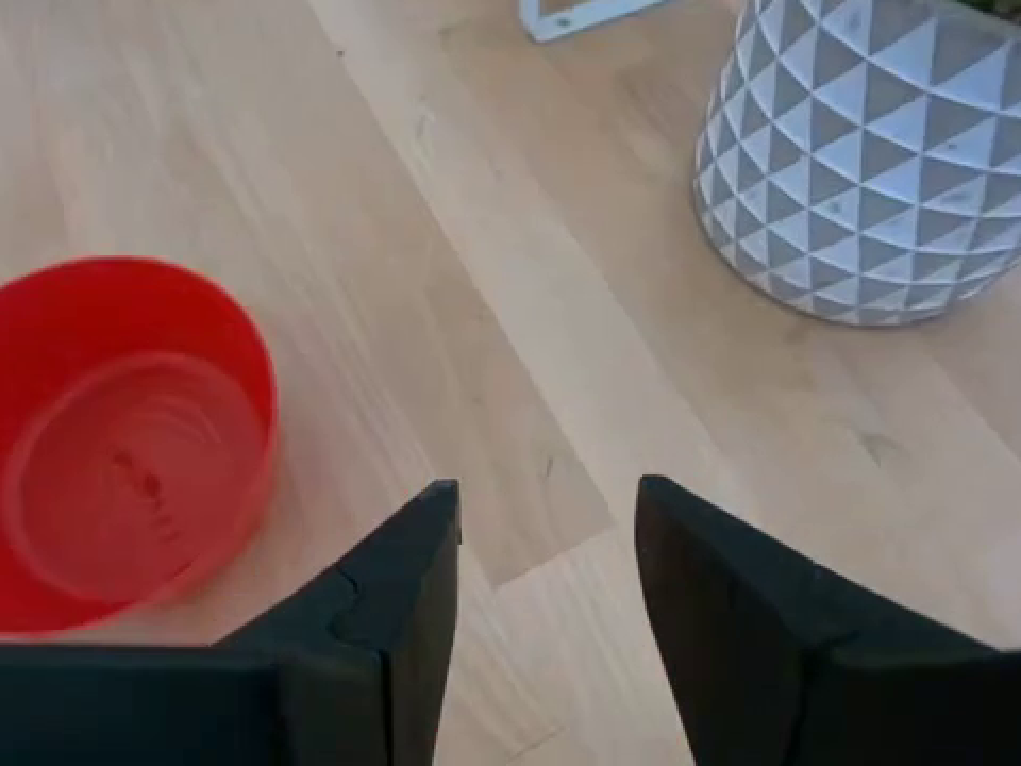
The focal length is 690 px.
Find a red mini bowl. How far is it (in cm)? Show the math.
Position in the image: (69, 456)
Edges: (14, 284), (120, 612)
Apparent size = √((120 − 14)² + (612 − 284)²) = 345 px
True size ≈ 11.0 cm
Depth = focal length × true size ÷ apparent size = 690 × 11.0 ÷ 345 = 22.0 cm
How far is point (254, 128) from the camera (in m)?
0.311
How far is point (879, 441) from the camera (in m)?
0.245
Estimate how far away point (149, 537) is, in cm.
23.1
